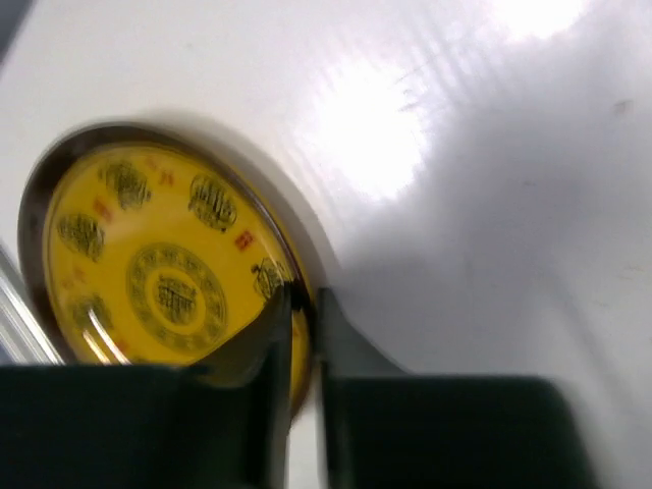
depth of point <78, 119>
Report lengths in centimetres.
Point <78, 119> sits about 17.9 centimetres away.
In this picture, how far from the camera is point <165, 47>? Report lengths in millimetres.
Around 147 millimetres.
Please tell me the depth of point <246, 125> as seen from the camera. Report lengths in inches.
It's 5.7 inches away.
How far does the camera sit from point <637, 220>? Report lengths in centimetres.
It's 10.5 centimetres away.
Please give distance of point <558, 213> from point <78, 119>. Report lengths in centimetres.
Straight line: 19.6 centimetres.
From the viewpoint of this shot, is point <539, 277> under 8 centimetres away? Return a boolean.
False
